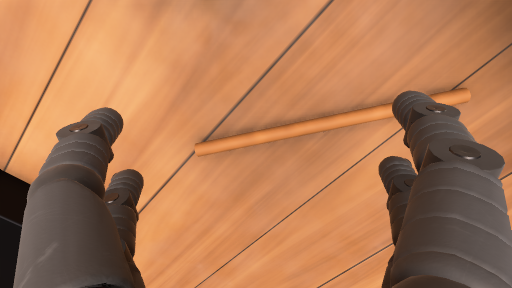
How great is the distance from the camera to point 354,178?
248 millimetres

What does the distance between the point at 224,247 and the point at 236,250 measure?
1.5cm

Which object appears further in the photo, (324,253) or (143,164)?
(324,253)

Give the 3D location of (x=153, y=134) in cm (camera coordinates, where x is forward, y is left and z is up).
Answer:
(22.3, 8.9, 0.8)

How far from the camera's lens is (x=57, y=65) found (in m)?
0.193

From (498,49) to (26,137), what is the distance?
384mm

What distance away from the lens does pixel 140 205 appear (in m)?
0.263

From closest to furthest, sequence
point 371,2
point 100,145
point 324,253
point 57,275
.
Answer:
point 57,275
point 100,145
point 371,2
point 324,253

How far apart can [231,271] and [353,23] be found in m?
0.294

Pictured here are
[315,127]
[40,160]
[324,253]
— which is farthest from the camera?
[324,253]

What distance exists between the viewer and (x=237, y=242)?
29.1cm

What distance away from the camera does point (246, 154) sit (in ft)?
0.766

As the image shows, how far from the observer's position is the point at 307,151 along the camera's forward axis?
0.232 m

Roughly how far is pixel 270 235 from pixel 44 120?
238 millimetres

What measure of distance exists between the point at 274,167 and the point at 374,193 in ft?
0.348

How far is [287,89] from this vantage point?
204mm

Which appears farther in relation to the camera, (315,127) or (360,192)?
(360,192)

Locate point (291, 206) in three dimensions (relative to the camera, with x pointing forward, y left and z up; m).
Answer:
(0.265, -0.036, -0.064)

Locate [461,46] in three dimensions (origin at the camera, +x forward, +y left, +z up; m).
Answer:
(0.189, -0.150, 0.071)

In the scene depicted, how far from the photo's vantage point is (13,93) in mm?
204

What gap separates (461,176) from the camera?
0.204 ft

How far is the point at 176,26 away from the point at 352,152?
0.177m

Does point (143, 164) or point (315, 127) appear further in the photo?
point (143, 164)
